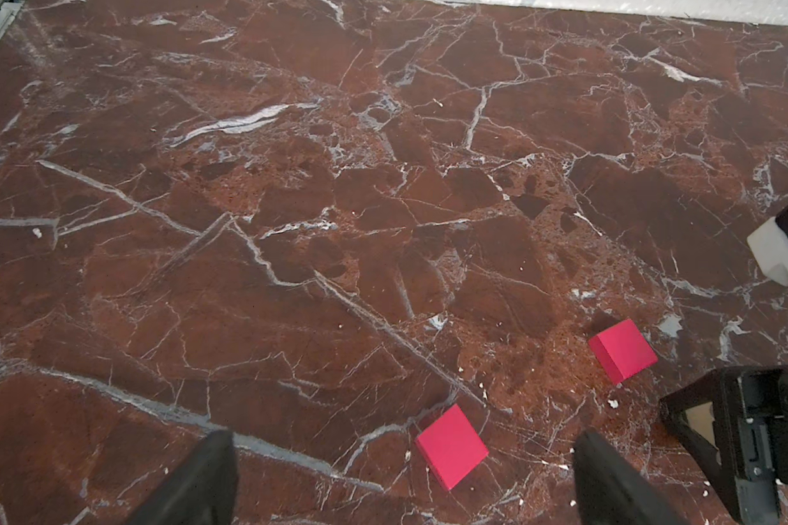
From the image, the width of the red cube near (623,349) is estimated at 1.4 in.
